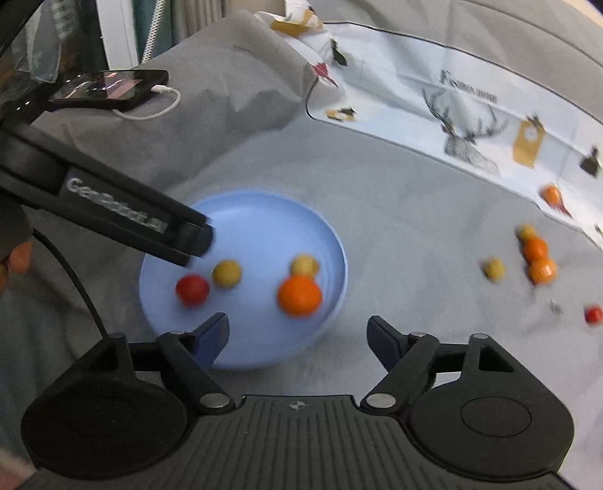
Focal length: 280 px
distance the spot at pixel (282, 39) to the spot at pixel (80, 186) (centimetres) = 37.7
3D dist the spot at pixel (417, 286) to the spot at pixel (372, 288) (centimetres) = 4.9
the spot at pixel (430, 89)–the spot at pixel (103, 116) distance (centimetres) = 53.5
